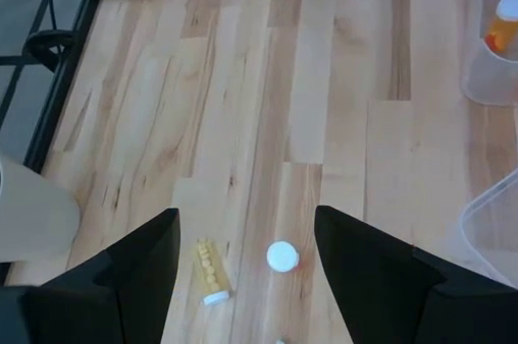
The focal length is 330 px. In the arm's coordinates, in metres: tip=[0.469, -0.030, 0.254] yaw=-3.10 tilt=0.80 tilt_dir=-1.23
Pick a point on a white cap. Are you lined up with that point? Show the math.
White cap: at (282, 256)
Spot straight below the gripper: (302, 278)
Gap right in the image ≈ -0.011 m
Gap up in the image ≈ 0.014 m
Image right, in the arm's axes = (cos(yaw), sin(yaw)) = (cos(-3.10), sin(-3.10)) = (-0.999, -0.042)
Image up, in the arm's axes = (-sin(yaw), cos(yaw)) = (0.042, -0.999)
Move = gap right · image right + gap up · image up = -0.011 · (-0.999, -0.042) + 0.014 · (0.042, -0.999) = (0.012, -0.014) m
Goal = tip + move = (0.469, -0.030) + (0.012, -0.014) = (0.481, -0.044) m
Distance to move = √(0.012² + (-0.014)²) = 0.018 m
Lined up (within 0.02 m)? 0.018 < 0.02, so yes
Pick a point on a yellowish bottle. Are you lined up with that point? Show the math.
Yellowish bottle: at (211, 271)
Spot straight below the gripper: (302, 278)
Gap right in the image ≈ -0.098 m
Gap up in the image ≈ 0.011 m
Image right, in the arm's axes = (cos(yaw), sin(yaw)) = (cos(-3.10), sin(-3.10)) = (-0.999, -0.042)
Image up, in the arm's axes = (-sin(yaw), cos(yaw)) = (0.042, -0.999)
Move = gap right · image right + gap up · image up = -0.098 · (-0.999, -0.042) + 0.011 · (0.042, -0.999) = (0.098, -0.007) m
Goal = tip + move = (0.469, -0.030) + (0.098, -0.007) = (0.567, -0.037) m
Distance to move = √(0.098² + (-0.007)²) = 0.098 m
Lined up (within 0.02 m)? 0.098 ≥ 0.02, so no
